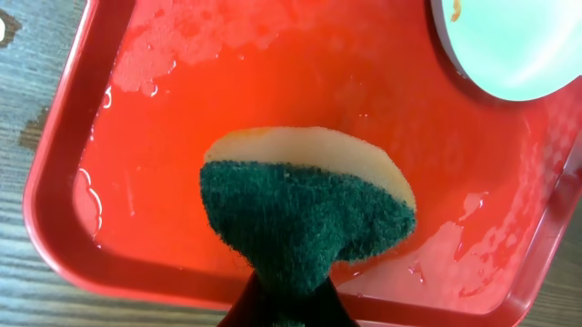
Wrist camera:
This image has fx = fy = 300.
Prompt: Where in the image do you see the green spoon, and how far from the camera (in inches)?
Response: No green spoon visible

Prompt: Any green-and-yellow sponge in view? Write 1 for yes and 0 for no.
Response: 1

